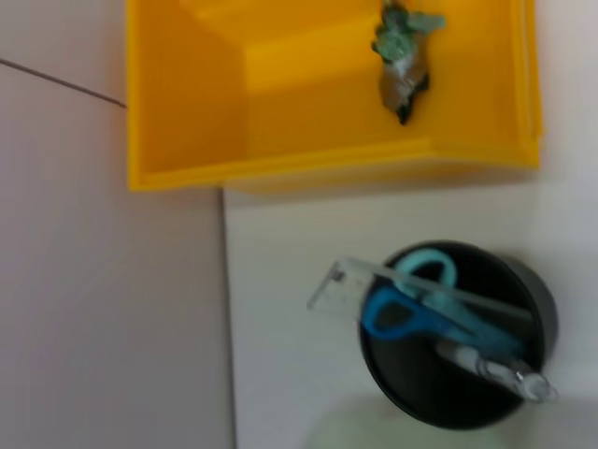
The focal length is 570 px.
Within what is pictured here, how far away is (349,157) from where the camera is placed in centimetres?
27.3

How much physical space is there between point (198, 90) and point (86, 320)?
16.9 centimetres

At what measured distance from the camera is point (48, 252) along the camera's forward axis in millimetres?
317

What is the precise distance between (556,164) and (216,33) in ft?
0.805

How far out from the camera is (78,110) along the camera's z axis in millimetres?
343

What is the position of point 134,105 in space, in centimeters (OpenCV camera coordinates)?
(-9.5, -7.3, 34.2)

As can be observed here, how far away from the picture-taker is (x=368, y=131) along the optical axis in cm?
39.7

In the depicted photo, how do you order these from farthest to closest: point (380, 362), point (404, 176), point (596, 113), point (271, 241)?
point (271, 241), point (404, 176), point (596, 113), point (380, 362)

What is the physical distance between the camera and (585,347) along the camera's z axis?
1.066ft

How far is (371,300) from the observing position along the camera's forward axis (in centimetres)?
26.7

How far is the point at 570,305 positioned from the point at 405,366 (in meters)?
0.106

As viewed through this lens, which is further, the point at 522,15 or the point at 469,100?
the point at 469,100

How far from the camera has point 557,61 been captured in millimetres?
342

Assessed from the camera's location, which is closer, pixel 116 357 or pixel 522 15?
pixel 522 15

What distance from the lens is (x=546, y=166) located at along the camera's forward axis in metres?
0.341

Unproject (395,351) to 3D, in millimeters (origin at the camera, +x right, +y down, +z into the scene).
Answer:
(54, 66, 303)

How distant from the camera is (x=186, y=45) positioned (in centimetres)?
38.4

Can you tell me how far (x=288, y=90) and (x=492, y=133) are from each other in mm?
154

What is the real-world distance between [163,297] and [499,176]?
23.4 centimetres

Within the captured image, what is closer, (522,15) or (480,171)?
(522,15)

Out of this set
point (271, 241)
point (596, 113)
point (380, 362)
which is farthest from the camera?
point (271, 241)

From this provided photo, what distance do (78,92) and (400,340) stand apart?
0.238 m

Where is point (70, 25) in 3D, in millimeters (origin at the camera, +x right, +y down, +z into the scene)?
(-133, -120, 343)
